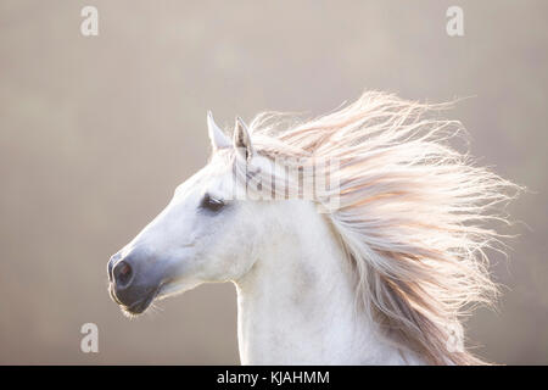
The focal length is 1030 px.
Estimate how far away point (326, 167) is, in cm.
307.1
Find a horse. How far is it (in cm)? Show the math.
Pixel: (330, 234)
Edges: (111, 260), (505, 219)
Size in pixels = sqrt((505 - 111)^2 + (260 - 219)^2) = 396 px
Physical size ≈ 115.0 cm
Depth = focal length * physical size / size in pixels = 1030 * 115.0 / 396 = 299.1 cm
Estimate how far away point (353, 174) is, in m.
3.11
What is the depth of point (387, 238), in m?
3.05
